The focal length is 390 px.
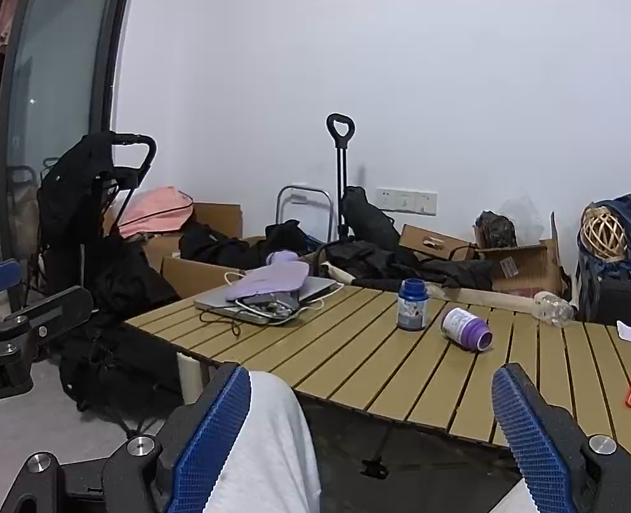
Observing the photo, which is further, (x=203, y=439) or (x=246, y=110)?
(x=246, y=110)

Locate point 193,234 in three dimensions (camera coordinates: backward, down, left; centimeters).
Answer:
(-153.6, -8.8, 49.8)

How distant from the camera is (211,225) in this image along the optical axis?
2.036 meters

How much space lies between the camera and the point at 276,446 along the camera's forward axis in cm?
39.7

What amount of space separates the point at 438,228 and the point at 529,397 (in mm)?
1475

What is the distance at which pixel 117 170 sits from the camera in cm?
120.2

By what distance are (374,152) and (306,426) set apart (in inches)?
51.23

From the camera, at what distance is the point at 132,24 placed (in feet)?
5.709

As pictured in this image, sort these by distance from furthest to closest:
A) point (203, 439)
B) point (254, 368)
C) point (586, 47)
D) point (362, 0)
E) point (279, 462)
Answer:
1. point (362, 0)
2. point (586, 47)
3. point (254, 368)
4. point (279, 462)
5. point (203, 439)

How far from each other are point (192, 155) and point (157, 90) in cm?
46.1

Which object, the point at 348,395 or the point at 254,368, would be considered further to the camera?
the point at 254,368

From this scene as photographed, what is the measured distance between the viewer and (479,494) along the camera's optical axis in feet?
2.236

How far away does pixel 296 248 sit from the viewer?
1455mm

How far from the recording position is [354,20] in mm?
1506

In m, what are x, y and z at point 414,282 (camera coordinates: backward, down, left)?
(-0.783, 0.054, -0.203)

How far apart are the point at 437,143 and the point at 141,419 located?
4.889 feet

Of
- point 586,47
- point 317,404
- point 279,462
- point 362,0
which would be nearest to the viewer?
point 279,462

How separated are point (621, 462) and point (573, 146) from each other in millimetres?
1480

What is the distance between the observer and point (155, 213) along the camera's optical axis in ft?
5.974

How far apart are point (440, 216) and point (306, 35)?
1.048 m

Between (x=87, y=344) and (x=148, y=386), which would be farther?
(x=148, y=386)

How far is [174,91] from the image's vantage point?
82.19 inches

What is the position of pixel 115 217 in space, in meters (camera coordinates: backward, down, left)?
(-1.620, -0.176, 0.920)
